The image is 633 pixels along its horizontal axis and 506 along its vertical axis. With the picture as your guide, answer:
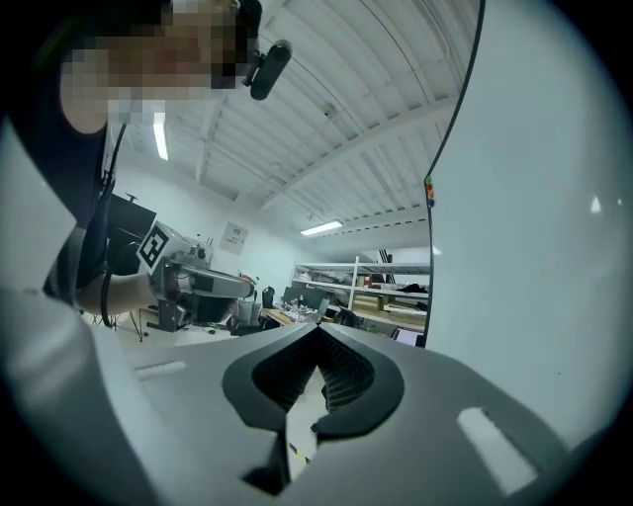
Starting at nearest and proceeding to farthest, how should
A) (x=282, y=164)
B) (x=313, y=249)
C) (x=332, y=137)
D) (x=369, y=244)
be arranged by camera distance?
1. (x=332, y=137)
2. (x=282, y=164)
3. (x=369, y=244)
4. (x=313, y=249)

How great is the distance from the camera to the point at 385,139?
1168 millimetres

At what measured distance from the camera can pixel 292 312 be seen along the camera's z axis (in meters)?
2.387

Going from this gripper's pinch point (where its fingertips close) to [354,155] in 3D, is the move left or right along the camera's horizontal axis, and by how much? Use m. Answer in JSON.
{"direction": "right", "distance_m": 0.412}

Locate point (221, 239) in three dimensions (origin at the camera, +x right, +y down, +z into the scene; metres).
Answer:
(-1.891, -0.230, 2.634)

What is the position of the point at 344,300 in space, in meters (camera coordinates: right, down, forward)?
(0.841, 1.536, 4.449)

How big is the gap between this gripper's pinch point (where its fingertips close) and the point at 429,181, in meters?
0.618

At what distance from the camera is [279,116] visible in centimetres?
129.9

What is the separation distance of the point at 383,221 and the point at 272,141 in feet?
7.410

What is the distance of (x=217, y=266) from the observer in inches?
99.59

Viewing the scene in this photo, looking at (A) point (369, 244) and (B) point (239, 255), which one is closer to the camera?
(B) point (239, 255)

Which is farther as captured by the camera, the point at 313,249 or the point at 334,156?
the point at 313,249

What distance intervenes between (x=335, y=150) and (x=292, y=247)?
2.623 m

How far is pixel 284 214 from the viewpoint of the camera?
3533 millimetres

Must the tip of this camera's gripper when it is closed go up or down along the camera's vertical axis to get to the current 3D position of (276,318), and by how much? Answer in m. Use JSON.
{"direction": "down", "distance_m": 0.924}

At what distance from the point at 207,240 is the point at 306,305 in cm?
228.5

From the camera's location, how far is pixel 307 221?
3667 mm

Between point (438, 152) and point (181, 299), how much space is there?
29.31 inches

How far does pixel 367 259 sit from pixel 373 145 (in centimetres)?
331.8

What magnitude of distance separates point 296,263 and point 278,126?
2.978 meters

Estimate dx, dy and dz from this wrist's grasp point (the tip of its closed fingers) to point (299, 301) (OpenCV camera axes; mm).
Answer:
(-362, 969, 2805)

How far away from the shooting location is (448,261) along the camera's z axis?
322 millimetres

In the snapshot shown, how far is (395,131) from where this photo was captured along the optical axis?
3.460 feet

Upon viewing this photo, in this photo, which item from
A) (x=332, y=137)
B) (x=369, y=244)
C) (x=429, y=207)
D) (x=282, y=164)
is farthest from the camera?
(x=369, y=244)

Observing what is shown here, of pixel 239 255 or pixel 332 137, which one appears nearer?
pixel 332 137

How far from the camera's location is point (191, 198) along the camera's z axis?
236.2cm

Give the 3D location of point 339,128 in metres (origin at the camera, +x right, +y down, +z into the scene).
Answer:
(0.242, -1.335, 1.352)
